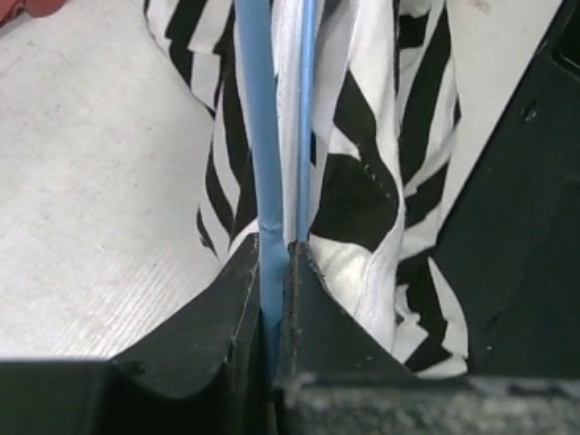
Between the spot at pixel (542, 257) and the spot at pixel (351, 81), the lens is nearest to the spot at pixel (351, 81).
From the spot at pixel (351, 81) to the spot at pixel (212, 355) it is 9.2 cm.
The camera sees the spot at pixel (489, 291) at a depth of 42.6 cm.
